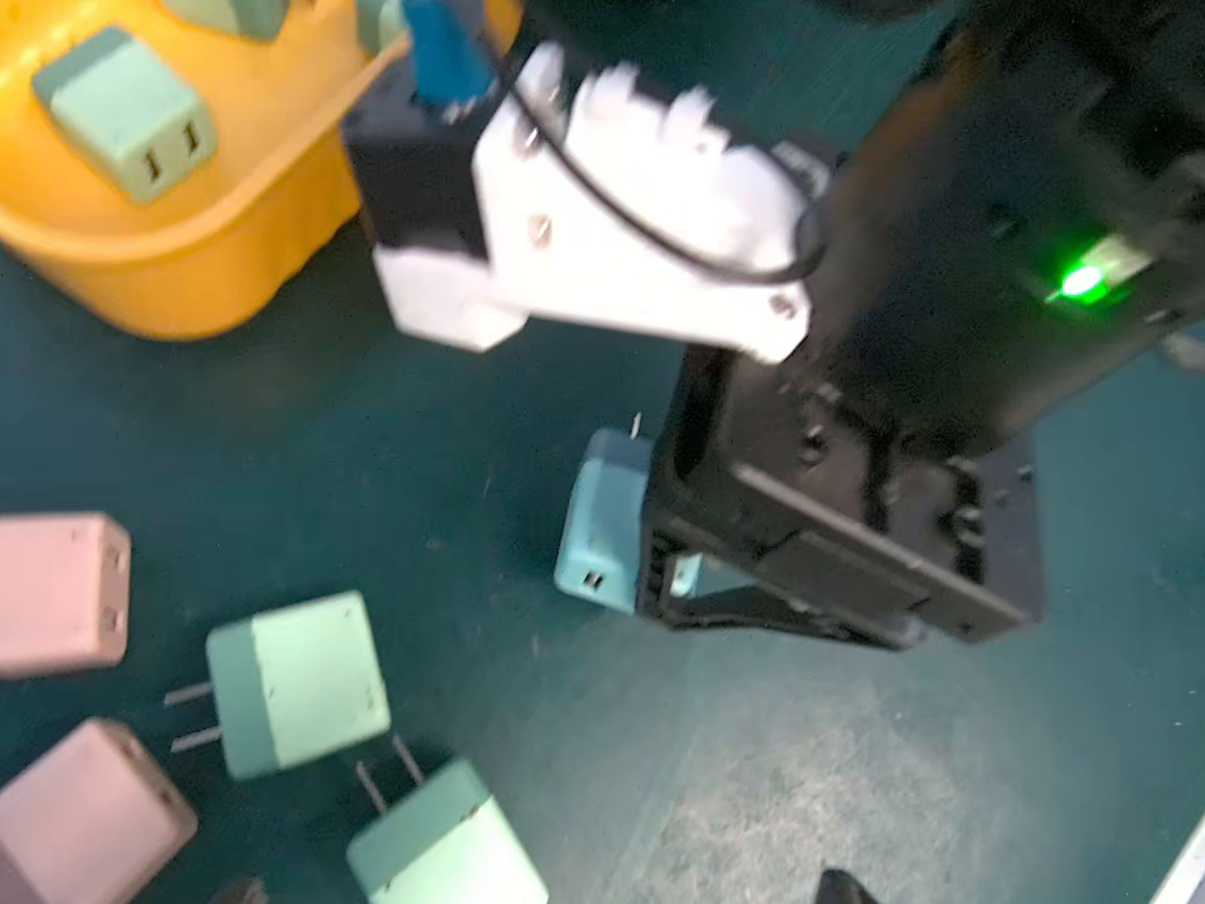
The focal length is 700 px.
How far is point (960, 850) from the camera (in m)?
0.234
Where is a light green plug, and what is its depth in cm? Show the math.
Position in the image: (131, 115)
Edges: (82, 156), (169, 69)
Apparent span = √((169 − 82)² + (156 − 69)²) = 123 px
True span ≈ 4.1 cm
Depth = focal length × true span ÷ apparent span = 700 × 4.1 ÷ 123 = 23.3 cm
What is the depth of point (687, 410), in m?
0.132
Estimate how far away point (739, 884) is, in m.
0.221
